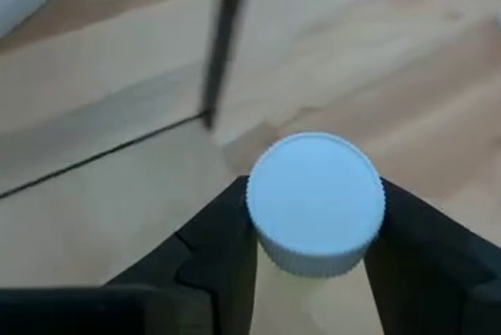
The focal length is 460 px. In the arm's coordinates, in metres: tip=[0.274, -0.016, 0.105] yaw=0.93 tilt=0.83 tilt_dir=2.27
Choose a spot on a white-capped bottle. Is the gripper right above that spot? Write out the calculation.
White-capped bottle: at (315, 203)
Where the gripper would land: (306, 197)
Gap right in the picture ~ -0.007 m
Gap up in the picture ~ -0.008 m
Picture right, in the arm's axes = (cos(yaw), sin(yaw)) = (cos(0.93), sin(0.93)) = (0.598, 0.802)
Picture up, in the arm's axes = (-sin(yaw), cos(yaw)) = (-0.802, 0.598)
Move = gap right * picture right + gap up * picture up = -0.007 * (0.598, 0.802) + (-0.008) * (-0.802, 0.598) = (0.002, -0.010) m
Target = tip + move = (0.274, -0.016) + (0.002, -0.010) = (0.276, -0.026) m
Length of the move = sqrt(0.002**2 + (-0.010)**2) = 0.010 m
Lined up (within 0.02 m)? 0.010 < 0.02, so yes
